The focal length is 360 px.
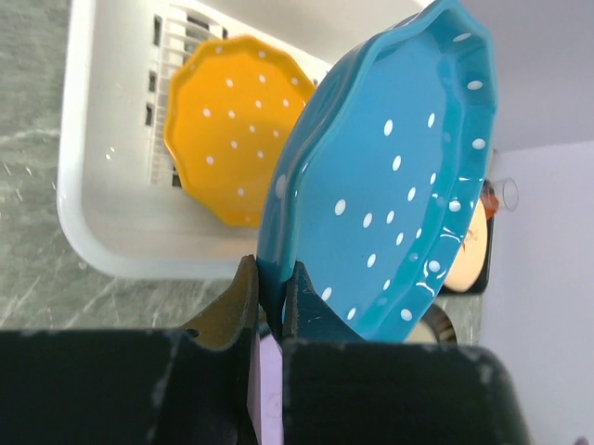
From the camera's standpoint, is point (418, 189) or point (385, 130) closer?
point (385, 130)

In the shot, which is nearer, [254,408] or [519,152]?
[254,408]

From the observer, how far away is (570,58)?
459 millimetres

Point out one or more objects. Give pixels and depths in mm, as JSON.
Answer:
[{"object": "teal dotted plate", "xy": [390, 167], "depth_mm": 200}]

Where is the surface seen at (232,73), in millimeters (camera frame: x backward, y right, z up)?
(-367, -64, 153)

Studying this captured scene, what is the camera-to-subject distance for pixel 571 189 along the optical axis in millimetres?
724

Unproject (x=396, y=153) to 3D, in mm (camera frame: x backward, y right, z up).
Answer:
(-200, 56, 39)

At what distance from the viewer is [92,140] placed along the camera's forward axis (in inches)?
12.36

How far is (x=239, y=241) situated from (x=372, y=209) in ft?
0.74

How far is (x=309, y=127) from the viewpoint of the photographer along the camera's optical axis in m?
0.12

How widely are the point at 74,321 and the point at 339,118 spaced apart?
0.33 metres

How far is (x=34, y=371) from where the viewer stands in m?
0.03

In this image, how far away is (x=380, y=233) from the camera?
214mm

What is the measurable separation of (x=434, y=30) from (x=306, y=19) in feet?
0.84

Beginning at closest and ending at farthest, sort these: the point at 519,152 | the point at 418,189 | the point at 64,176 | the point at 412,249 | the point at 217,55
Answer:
the point at 64,176 → the point at 418,189 → the point at 412,249 → the point at 217,55 → the point at 519,152

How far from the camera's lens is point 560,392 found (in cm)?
71.9

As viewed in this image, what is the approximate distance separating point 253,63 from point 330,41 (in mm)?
111

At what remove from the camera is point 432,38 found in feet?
0.60
